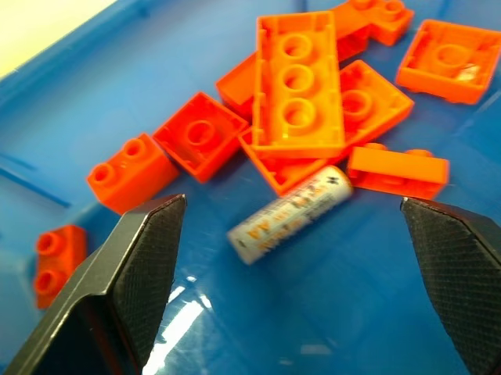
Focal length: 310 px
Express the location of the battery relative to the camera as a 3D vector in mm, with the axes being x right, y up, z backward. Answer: (3, -19, -118)
